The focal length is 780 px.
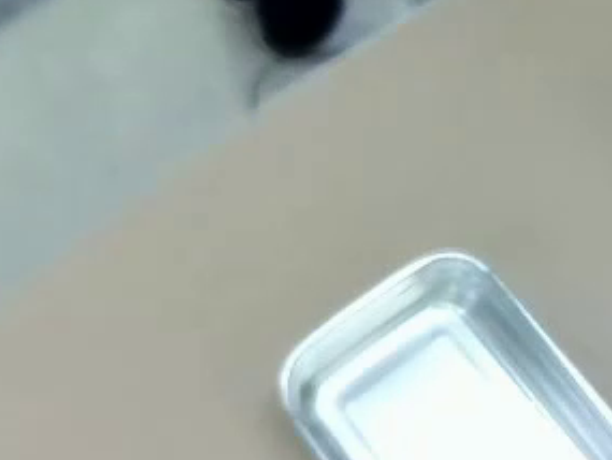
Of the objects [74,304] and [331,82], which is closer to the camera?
[74,304]

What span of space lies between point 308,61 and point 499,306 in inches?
49.68

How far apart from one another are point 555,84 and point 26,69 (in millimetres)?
1433

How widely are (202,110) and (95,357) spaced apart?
3.818 ft

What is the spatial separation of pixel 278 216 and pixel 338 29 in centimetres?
120.5

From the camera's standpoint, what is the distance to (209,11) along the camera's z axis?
65.21 inches

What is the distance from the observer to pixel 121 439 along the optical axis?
0.425 metres

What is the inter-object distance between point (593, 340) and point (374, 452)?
0.142 meters

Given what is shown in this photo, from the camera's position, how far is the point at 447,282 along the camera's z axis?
41.1 centimetres

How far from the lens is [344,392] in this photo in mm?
424

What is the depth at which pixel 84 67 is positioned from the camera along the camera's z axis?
1.638 m

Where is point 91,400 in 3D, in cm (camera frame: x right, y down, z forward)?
(-12.6, 9.6, 43.5)

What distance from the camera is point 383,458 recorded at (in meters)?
0.407

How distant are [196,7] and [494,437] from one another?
1.437 meters

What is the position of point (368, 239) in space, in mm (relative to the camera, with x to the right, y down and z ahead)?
(36, 6, 458)

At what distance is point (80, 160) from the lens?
155.1 centimetres

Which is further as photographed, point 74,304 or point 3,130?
point 3,130

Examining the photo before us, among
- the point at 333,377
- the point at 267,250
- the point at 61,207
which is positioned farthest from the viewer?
the point at 61,207

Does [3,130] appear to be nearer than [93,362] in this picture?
No

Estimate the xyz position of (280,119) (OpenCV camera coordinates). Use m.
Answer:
(-0.017, -0.070, 0.495)

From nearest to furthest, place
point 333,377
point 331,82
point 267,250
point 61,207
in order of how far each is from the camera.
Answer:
point 333,377 < point 267,250 < point 331,82 < point 61,207

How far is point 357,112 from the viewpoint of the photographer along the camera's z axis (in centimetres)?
49.1

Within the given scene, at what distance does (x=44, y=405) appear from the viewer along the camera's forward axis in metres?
0.436
